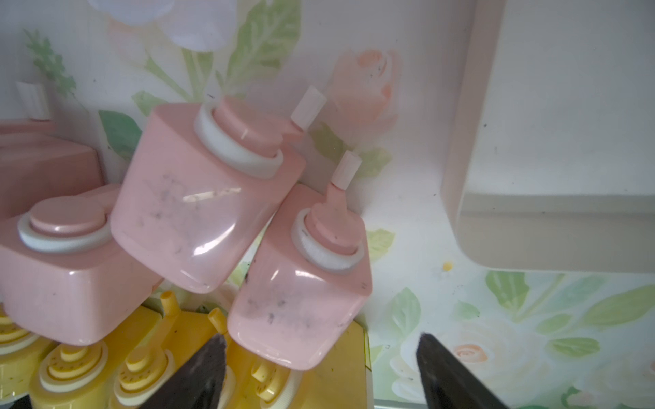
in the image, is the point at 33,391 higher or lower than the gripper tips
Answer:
lower
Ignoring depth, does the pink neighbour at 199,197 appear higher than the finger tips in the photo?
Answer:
yes
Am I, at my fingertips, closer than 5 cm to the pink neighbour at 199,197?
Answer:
no
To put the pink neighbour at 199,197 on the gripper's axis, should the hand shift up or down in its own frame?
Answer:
up
